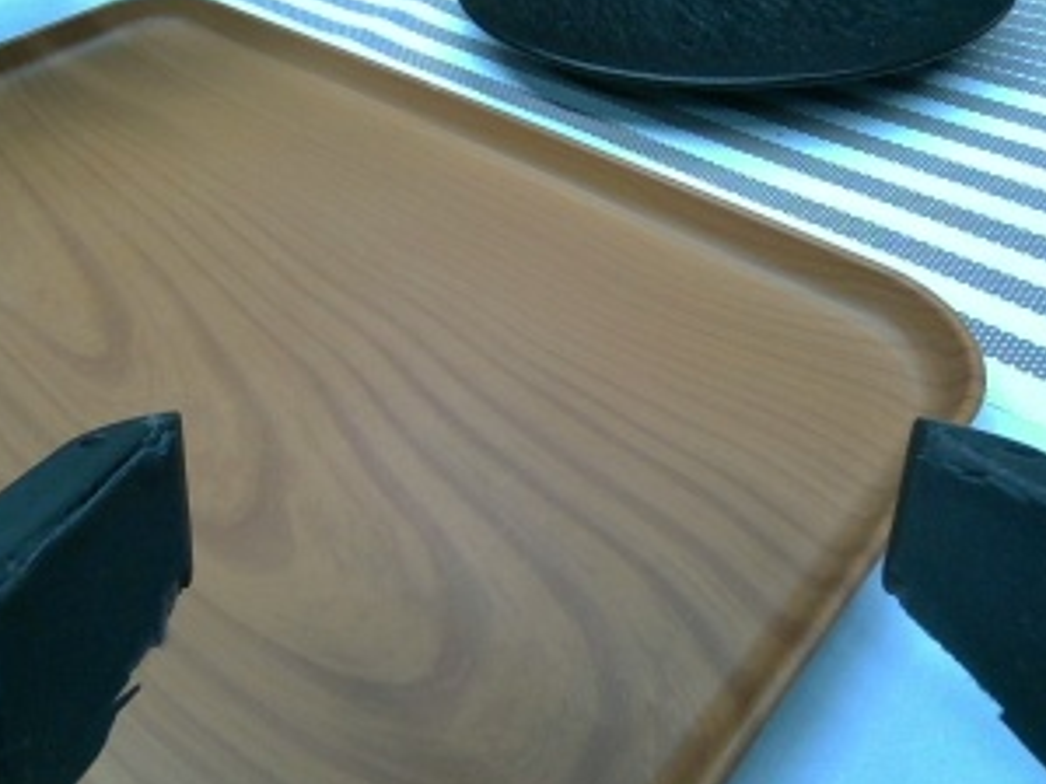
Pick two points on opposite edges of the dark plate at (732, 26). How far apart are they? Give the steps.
Physical size ≈ 16.8 cm
Opposite edges: (484, 28), (988, 28)
Apparent size = 988 - 484 = 504 px
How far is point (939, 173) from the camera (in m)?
0.233
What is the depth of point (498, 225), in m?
0.226
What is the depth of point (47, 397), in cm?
19.4
